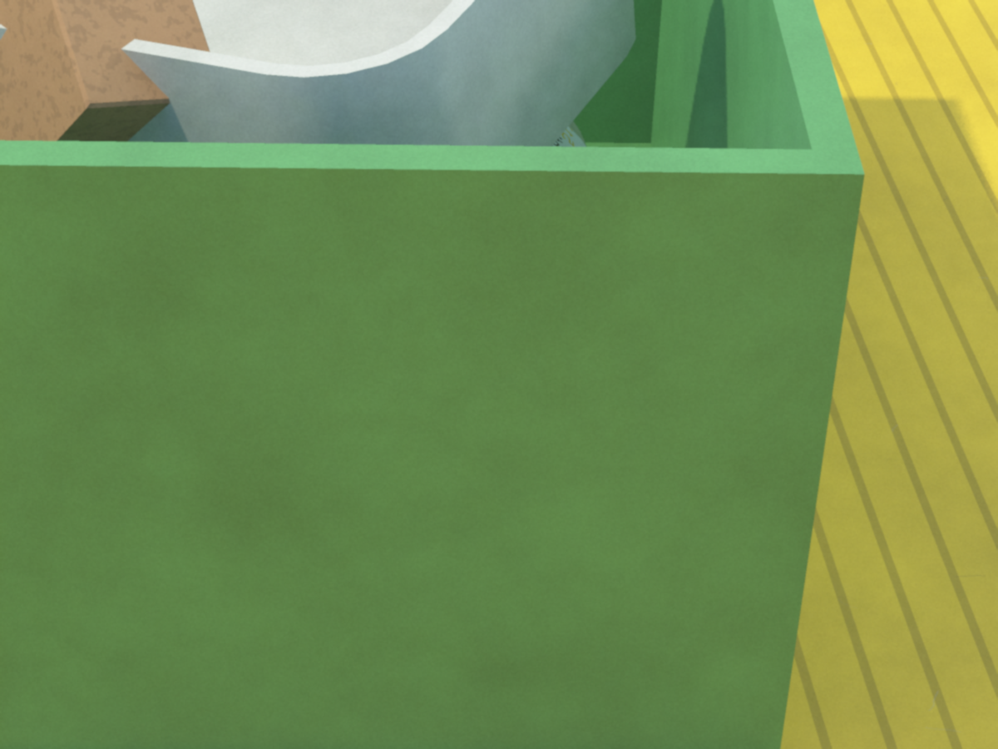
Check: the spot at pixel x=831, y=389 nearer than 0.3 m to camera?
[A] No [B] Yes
A
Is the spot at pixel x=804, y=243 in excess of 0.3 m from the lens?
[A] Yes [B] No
A
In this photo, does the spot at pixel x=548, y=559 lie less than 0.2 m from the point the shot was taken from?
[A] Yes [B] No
B
